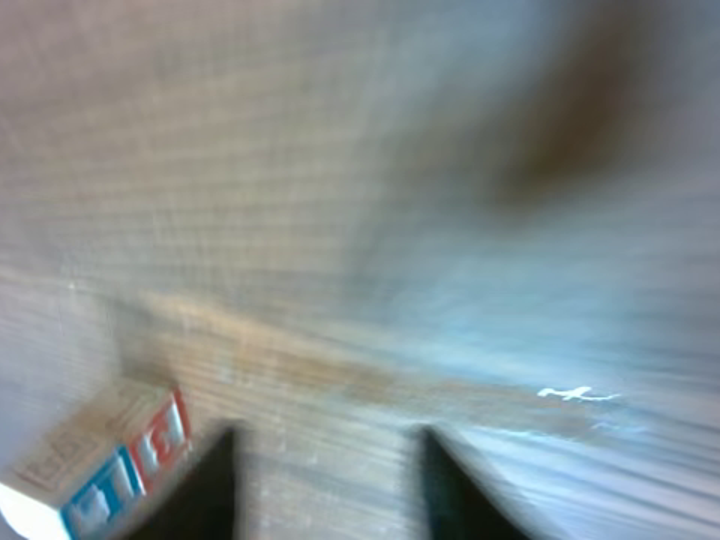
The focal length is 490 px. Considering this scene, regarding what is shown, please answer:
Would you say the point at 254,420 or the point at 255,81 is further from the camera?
the point at 254,420

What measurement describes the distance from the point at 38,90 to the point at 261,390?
0.123 m

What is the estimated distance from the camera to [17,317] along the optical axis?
0.701ft

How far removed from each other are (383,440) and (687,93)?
5.08 inches

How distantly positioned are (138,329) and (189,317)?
0.097 ft

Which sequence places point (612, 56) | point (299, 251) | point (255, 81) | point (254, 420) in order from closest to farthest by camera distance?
point (612, 56)
point (255, 81)
point (299, 251)
point (254, 420)

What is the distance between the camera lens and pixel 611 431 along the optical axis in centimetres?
13.3

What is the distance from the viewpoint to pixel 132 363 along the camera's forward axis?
0.199 meters

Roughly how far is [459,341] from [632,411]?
0.047 meters

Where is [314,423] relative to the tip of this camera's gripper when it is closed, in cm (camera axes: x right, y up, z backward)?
(-1.3, -2.1, -8.0)

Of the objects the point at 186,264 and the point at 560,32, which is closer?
the point at 560,32

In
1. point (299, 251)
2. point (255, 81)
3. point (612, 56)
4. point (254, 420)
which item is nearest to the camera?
point (612, 56)

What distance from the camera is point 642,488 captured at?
13.8cm

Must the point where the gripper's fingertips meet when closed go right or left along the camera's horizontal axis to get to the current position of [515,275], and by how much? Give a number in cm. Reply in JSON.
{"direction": "right", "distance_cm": 4.2}

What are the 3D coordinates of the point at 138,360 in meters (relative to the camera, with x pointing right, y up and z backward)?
(-0.091, -0.037, -0.196)

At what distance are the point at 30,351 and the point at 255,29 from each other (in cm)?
19.7

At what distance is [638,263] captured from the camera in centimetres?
11.0

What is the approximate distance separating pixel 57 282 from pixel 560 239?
185mm

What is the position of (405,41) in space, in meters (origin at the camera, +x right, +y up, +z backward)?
(0.010, 0.049, -0.104)

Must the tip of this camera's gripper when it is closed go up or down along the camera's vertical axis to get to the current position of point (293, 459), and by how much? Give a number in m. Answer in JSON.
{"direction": "down", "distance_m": 0.040}

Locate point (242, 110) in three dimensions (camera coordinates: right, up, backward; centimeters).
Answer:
(-3.1, 4.2, -12.5)

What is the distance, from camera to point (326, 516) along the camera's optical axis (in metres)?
0.201

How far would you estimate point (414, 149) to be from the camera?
115 mm

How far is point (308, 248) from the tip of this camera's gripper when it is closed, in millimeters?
61

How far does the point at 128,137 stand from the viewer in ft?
0.468

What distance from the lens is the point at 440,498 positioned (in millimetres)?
82
